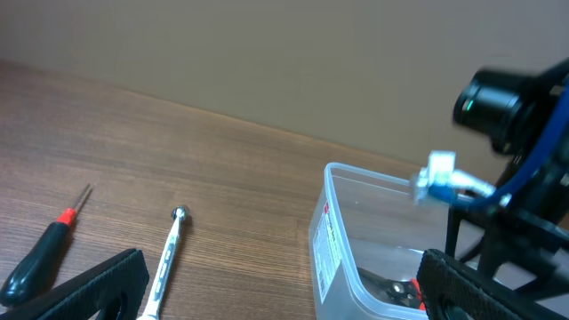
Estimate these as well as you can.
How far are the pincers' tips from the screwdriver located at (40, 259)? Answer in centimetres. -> The screwdriver located at (40, 259) sits 24.5cm from the gripper's fingertips.
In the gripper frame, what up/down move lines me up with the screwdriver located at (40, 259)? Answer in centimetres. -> For the arm to point straight at the screwdriver located at (40, 259), its up/down shift in the gripper's own frame is 10.1cm down.
